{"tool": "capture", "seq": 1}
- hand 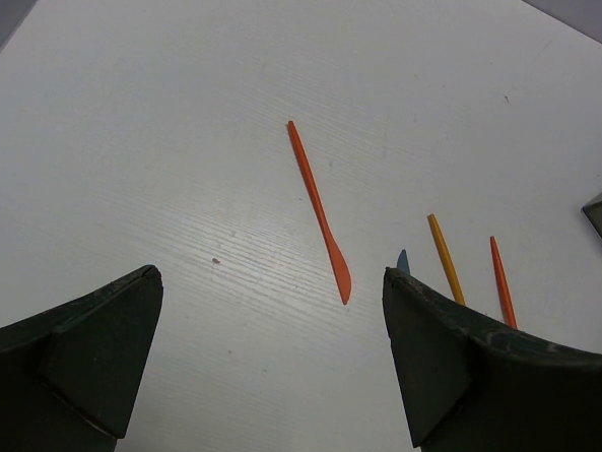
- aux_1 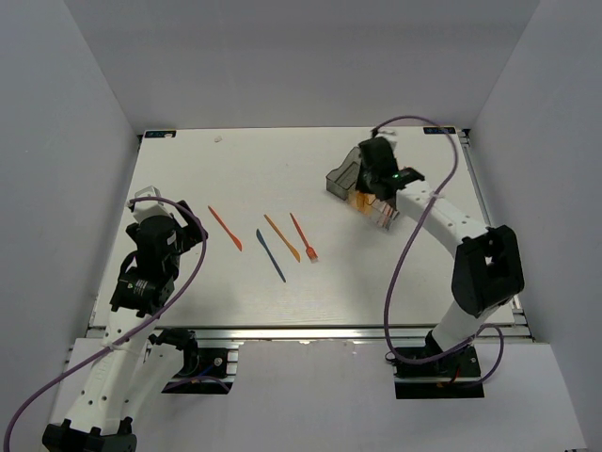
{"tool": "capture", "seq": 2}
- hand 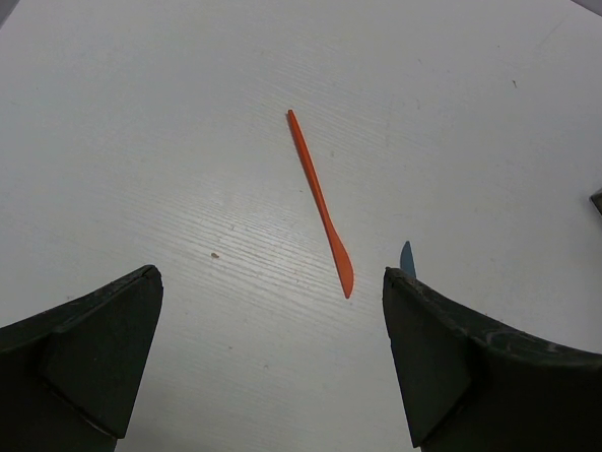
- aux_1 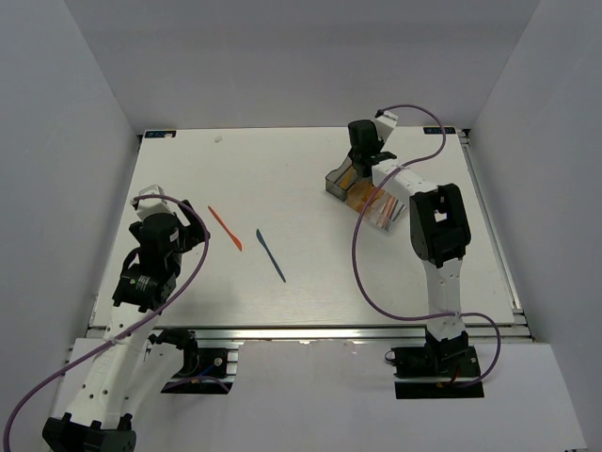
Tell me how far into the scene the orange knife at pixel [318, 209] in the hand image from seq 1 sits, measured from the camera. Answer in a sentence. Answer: Its depth is about 0.389 m.
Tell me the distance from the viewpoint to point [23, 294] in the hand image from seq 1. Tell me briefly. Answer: 0.304 m from the camera.
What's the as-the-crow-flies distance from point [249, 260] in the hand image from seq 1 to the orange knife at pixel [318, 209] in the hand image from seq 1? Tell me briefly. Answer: About 0.084 m.
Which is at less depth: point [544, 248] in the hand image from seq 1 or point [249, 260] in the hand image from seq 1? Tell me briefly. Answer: Looks like point [249, 260] in the hand image from seq 1.
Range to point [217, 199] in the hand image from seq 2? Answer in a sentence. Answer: It's about 0.357 m away.
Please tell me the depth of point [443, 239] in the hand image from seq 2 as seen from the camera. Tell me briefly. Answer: Around 0.409 m.
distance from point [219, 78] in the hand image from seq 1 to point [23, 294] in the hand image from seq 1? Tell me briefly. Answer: 0.264 m or so.
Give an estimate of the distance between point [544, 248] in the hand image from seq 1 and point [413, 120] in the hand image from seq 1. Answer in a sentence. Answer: My estimate is 0.205 m.
